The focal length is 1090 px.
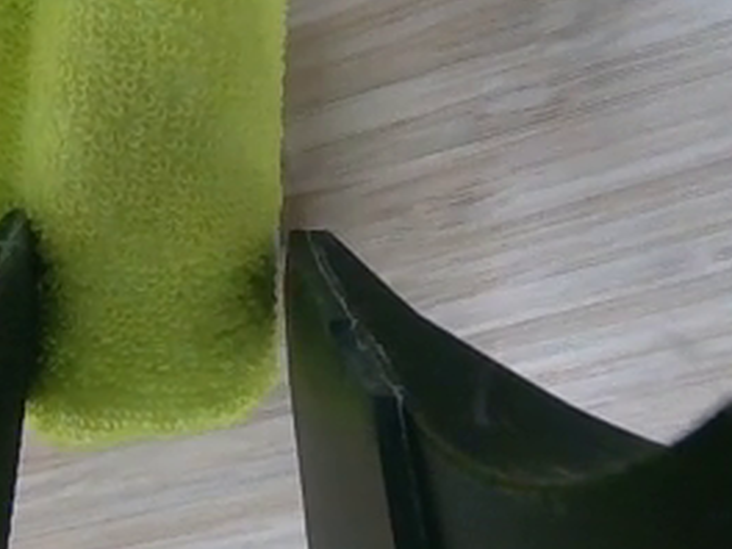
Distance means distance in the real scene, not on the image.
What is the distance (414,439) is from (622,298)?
82 millimetres

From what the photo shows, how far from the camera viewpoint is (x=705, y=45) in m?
0.14

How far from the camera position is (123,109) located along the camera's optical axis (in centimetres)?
13.0

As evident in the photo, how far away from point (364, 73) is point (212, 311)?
37mm

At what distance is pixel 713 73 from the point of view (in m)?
0.14

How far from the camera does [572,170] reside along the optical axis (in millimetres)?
150

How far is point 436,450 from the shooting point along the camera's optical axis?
78 mm

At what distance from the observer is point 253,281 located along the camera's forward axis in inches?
5.67

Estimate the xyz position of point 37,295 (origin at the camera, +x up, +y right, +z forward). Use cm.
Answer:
(-0.3, -4.2, 13.8)

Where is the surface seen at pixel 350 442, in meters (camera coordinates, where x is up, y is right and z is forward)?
(-0.014, -0.002, 0.098)

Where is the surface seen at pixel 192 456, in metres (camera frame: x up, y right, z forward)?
(-0.028, -0.027, 0.171)

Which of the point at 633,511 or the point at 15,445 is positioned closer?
the point at 633,511

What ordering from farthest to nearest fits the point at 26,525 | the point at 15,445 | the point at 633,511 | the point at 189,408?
1. the point at 26,525
2. the point at 189,408
3. the point at 15,445
4. the point at 633,511

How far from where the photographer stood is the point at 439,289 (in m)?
0.16

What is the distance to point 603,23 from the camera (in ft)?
0.46

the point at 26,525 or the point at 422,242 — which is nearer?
the point at 422,242

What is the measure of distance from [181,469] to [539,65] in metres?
0.08

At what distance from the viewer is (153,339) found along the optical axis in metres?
0.14

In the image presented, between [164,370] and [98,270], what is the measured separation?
16 mm

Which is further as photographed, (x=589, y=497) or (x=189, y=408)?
(x=189, y=408)

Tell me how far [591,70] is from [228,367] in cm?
6.1

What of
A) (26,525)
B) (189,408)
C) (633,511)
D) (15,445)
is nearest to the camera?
(633,511)

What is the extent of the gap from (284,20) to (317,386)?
51mm
